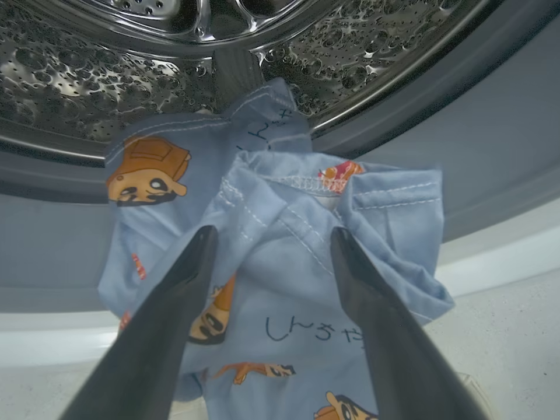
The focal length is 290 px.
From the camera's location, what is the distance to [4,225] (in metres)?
0.147

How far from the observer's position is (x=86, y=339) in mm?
214

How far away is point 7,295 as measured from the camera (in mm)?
139

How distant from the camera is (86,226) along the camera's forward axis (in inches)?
6.64

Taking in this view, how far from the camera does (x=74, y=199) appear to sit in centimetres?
17.4

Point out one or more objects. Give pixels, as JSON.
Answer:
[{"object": "clothes", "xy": [285, 192]}, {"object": "drum", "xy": [58, 75]}]

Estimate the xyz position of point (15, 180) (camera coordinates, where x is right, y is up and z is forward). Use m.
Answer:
(-0.148, 0.016, 0.158)

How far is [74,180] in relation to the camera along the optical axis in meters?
0.180

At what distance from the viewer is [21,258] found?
5.75 inches

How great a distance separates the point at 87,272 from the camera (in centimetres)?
15.8
